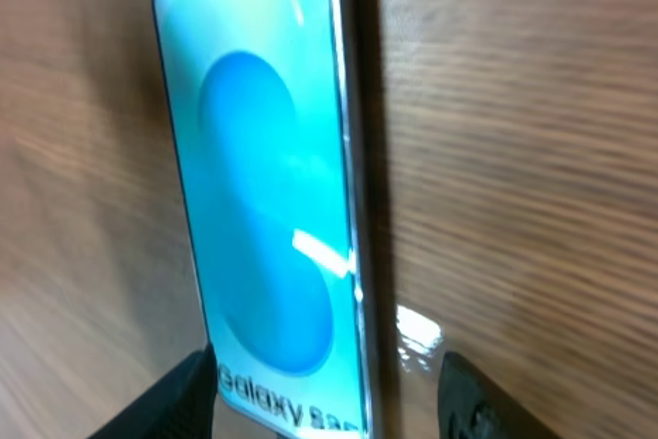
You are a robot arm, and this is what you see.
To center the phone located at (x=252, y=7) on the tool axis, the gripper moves 1.8 centimeters left and 6.9 centimeters up.
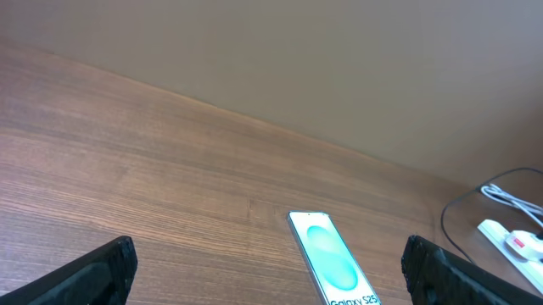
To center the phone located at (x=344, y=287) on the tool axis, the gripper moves 8.2 centimeters right and 20.3 centimeters down.
